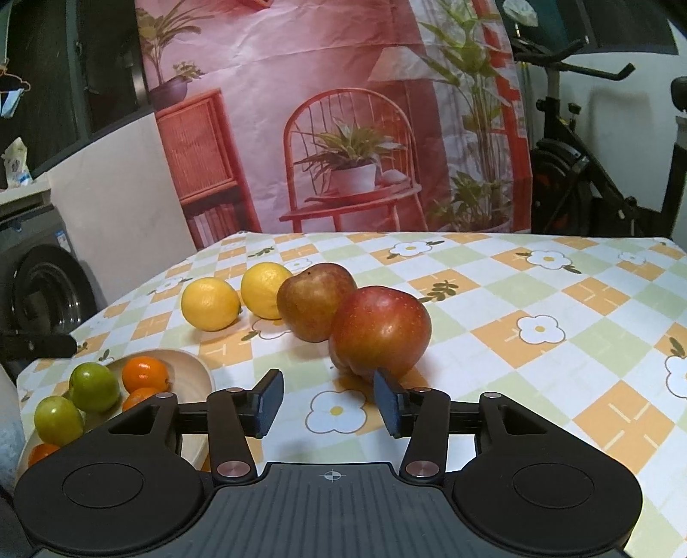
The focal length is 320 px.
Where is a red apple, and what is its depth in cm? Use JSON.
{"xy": [380, 326], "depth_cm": 17.7}
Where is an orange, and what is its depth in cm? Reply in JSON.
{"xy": [141, 371], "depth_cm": 21.7}
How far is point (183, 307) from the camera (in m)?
0.303
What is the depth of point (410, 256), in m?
0.386
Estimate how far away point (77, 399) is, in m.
0.195
